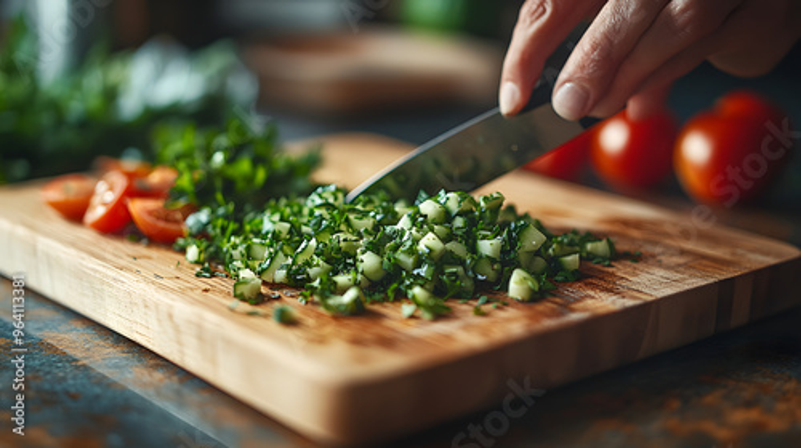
Which is nearest the camera out of the red tomato near (732, 149) and the knife near (484, 144)? Reply in plain English.
The knife is closer.
How wide should I open the fingers to get around the red tomato near (732, 149)? Reply in plain English.
I'd estimate 6.5 cm.
